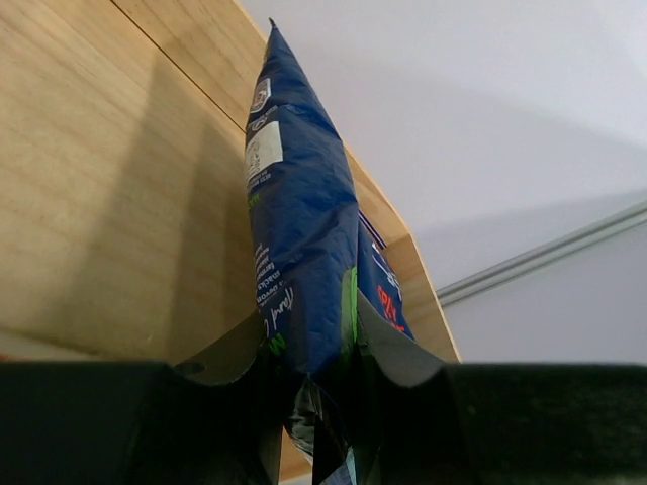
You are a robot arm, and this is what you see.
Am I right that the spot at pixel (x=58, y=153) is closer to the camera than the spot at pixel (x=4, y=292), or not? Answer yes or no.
no
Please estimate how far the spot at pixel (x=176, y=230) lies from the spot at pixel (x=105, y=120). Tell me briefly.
Just about 5.4 centimeters.
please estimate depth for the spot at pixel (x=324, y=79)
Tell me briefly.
39.8 centimeters.
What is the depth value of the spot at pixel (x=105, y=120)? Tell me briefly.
Roughly 16.4 centimeters from the viewpoint.
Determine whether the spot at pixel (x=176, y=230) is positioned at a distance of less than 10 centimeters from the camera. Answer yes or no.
no
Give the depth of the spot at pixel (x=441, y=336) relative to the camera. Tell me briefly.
34.4 centimeters from the camera.
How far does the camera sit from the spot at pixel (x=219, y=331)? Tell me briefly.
Looks like 16.8 centimeters.
